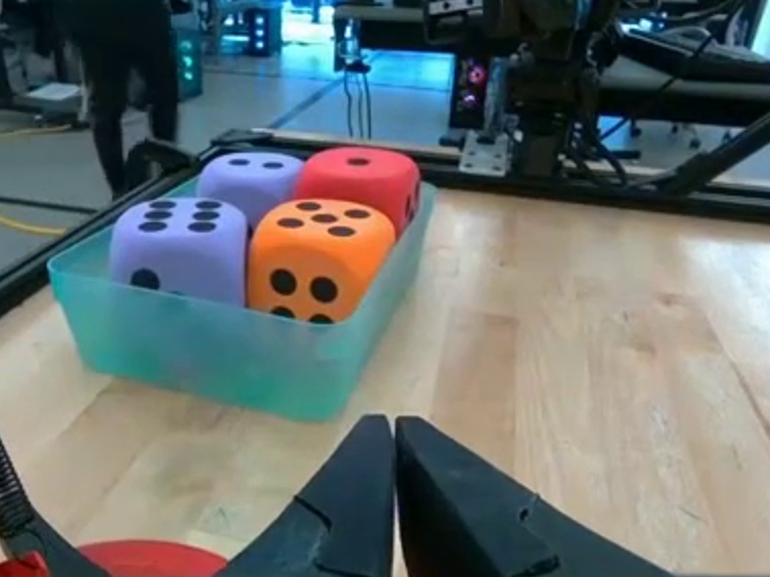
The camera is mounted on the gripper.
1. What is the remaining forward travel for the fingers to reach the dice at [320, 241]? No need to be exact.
roughly 0.27 m
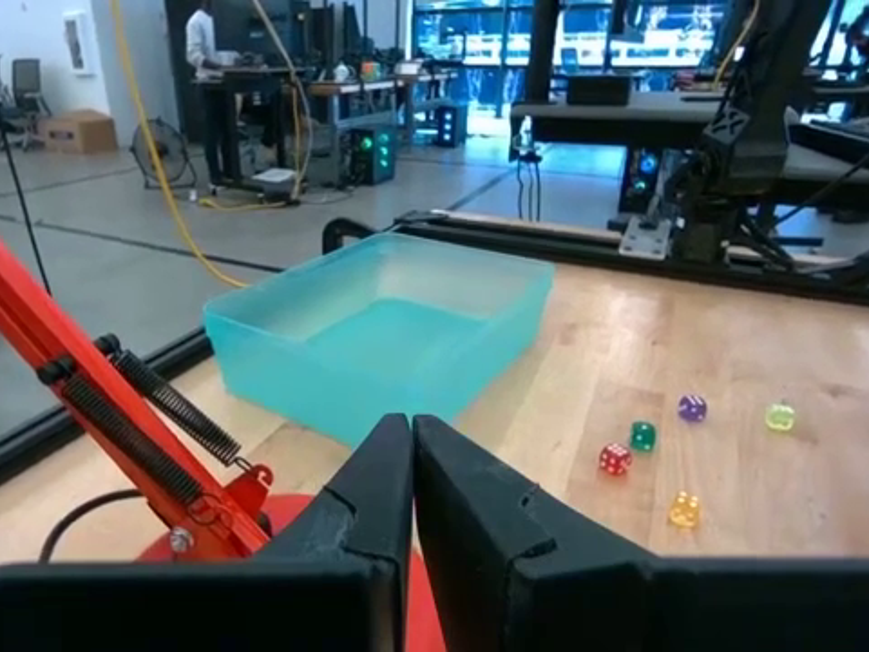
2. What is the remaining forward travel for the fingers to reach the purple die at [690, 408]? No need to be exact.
roughly 0.27 m
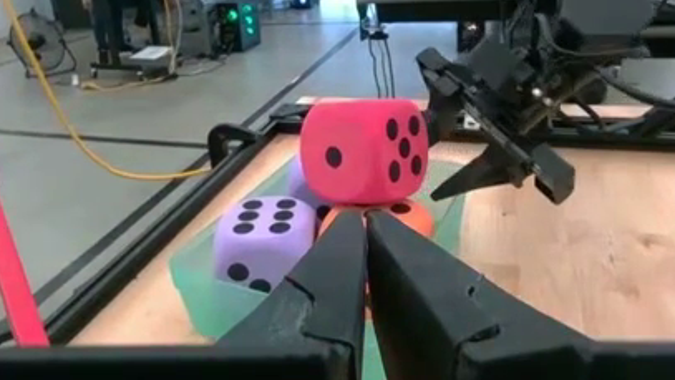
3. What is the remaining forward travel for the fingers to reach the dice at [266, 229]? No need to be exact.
roughly 0.27 m
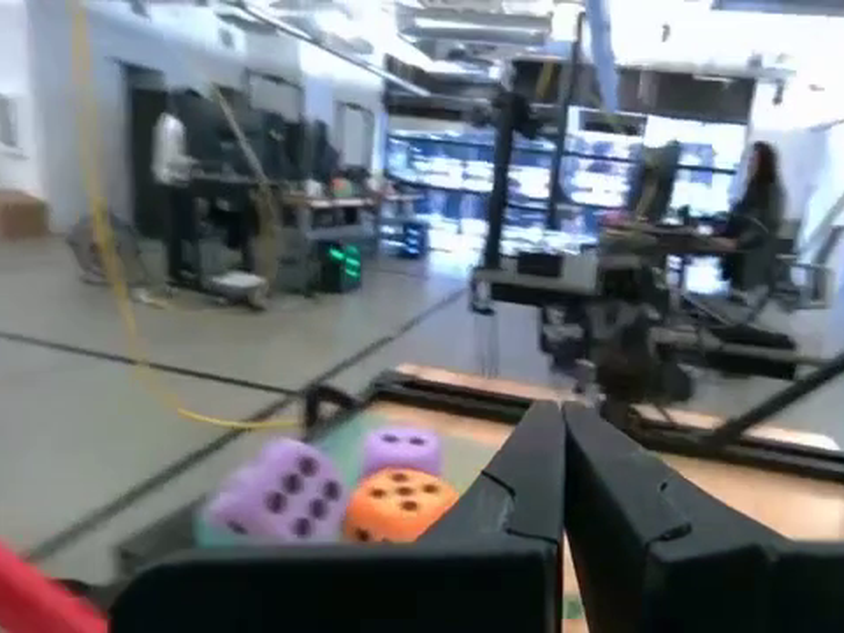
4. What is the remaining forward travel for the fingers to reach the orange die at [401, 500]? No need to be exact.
roughly 0.30 m
